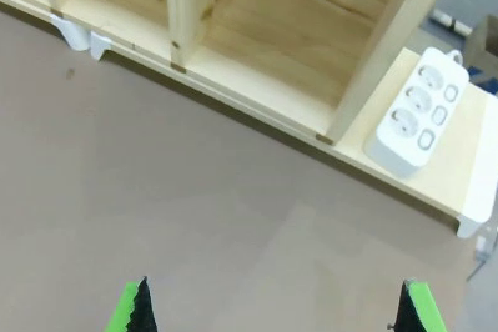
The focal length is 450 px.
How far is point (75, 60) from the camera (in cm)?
57.6
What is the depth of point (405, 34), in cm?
32.3
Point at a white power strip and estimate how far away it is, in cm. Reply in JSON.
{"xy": [403, 140], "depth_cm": 49.0}
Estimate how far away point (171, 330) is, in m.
0.472
